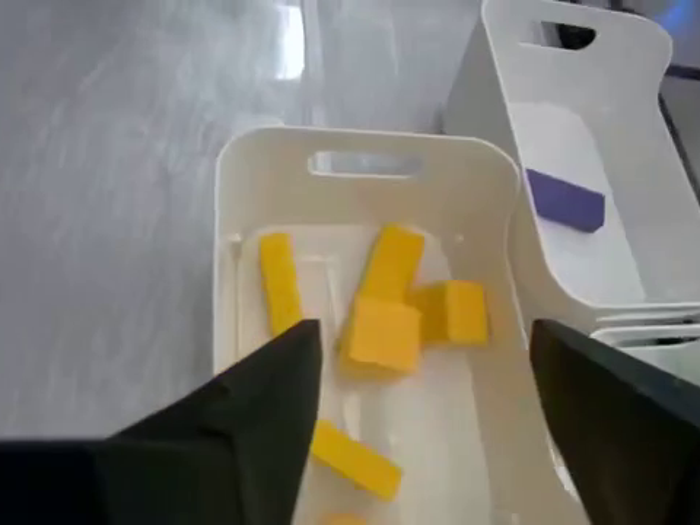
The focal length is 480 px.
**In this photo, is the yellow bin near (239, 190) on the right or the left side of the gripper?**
Left.

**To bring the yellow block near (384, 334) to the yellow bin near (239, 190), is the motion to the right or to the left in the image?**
Left.

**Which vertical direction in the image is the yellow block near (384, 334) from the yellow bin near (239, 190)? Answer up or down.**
Down.

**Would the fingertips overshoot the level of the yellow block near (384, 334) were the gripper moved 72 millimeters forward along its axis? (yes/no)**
No.

